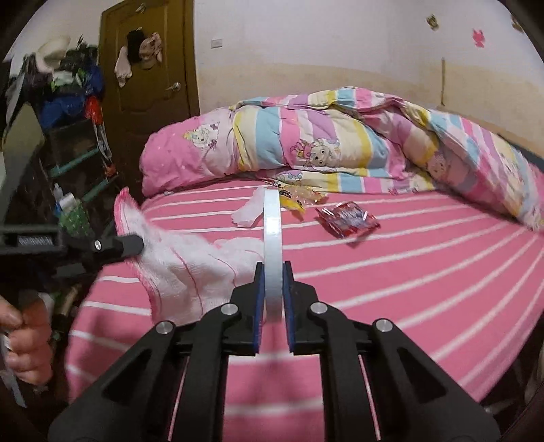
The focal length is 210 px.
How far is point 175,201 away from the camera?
52.9 centimetres

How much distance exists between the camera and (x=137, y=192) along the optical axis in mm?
1666

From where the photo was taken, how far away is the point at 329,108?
610 mm

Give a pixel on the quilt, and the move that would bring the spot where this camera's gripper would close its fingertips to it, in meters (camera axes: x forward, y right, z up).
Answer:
(340, 143), offset (0.414, 0.188, 0.249)

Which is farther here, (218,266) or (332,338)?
(218,266)

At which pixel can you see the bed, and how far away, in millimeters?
[425, 272], 287 millimeters

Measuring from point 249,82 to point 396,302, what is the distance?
166.4 cm

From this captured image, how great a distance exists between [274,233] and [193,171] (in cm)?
53.0

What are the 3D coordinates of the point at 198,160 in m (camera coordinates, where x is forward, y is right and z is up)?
(0.565, -0.216, 0.168)

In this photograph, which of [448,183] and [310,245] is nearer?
[310,245]

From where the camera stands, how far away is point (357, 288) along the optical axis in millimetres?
284

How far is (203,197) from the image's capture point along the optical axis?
544 mm

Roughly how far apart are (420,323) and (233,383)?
0.822ft

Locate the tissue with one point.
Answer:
(248,211)

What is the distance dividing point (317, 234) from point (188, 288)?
28.7cm

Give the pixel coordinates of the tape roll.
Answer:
(272, 245)

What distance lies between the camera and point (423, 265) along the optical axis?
302 millimetres

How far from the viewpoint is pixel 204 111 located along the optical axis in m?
1.447

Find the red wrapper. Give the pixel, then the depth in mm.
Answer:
[347,218], 411 mm

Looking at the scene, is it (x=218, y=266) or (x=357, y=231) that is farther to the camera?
(x=357, y=231)

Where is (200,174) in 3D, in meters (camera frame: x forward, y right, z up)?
(0.581, -0.214, 0.129)

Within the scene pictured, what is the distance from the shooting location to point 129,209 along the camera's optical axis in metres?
0.161
